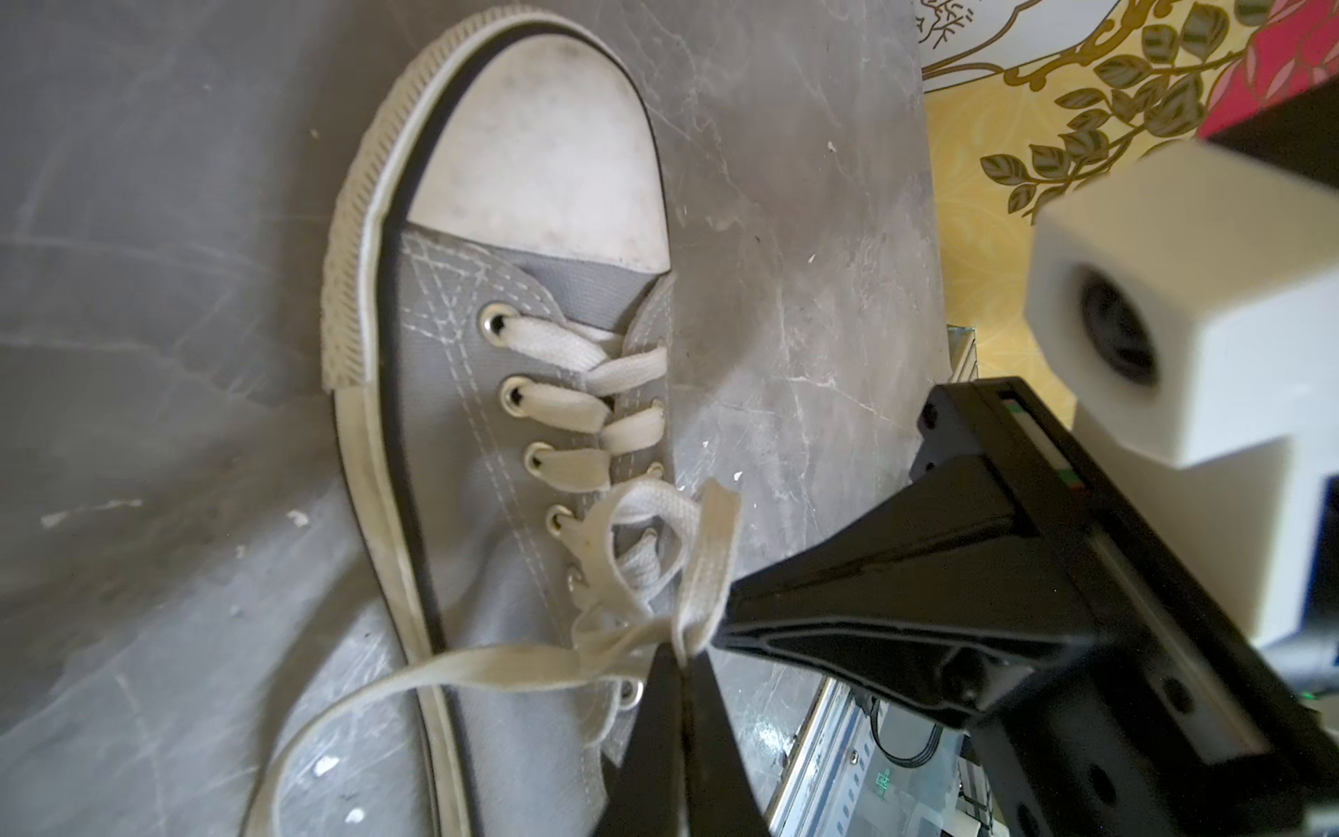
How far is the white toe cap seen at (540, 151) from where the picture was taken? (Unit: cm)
around 10.2 centimeters
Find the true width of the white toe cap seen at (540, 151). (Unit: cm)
around 5.3 centimeters
